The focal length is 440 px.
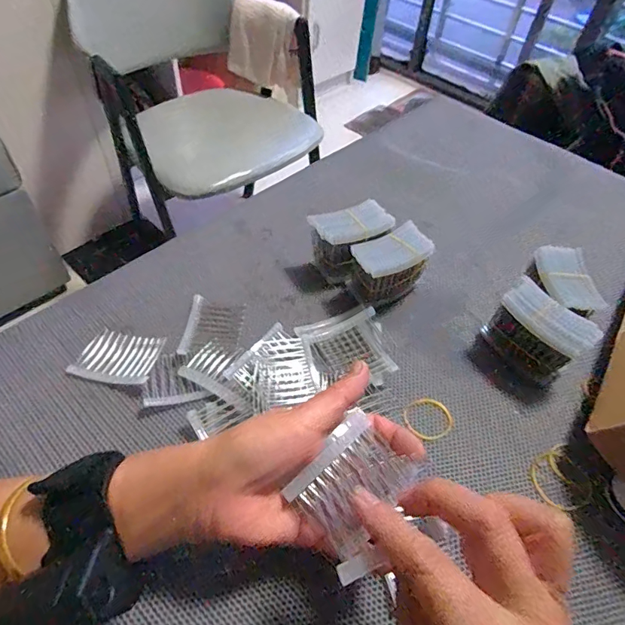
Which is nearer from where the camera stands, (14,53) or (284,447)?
(284,447)

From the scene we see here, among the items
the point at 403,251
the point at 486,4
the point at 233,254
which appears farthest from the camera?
the point at 486,4

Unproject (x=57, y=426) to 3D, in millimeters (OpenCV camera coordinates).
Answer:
(-177, 79, 307)

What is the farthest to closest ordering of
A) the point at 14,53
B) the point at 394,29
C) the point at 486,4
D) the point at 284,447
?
the point at 394,29 → the point at 486,4 → the point at 14,53 → the point at 284,447

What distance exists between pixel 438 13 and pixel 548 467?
7.122 ft

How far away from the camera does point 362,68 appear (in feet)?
6.726

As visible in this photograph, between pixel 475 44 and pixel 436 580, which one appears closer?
pixel 436 580

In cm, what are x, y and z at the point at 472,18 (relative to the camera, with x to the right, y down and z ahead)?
(68.3, -125.5, 188.7)

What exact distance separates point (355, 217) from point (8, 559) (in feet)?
1.067

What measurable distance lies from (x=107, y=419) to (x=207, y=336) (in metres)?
0.093

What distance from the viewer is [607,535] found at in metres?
0.285

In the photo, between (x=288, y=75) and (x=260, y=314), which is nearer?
(x=260, y=314)

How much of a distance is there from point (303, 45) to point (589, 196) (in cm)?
85.5

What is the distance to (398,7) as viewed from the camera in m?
2.039

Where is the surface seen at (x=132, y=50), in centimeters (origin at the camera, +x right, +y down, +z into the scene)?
(-45.4, -65.9, 111.3)

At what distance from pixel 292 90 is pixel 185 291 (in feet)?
3.247

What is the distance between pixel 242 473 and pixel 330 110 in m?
2.088

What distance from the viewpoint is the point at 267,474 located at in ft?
0.749

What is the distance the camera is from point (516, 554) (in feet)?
0.566

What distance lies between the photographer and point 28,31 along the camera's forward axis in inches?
38.95

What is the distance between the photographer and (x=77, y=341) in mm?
347

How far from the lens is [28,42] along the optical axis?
1.011 metres

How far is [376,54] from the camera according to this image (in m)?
2.038
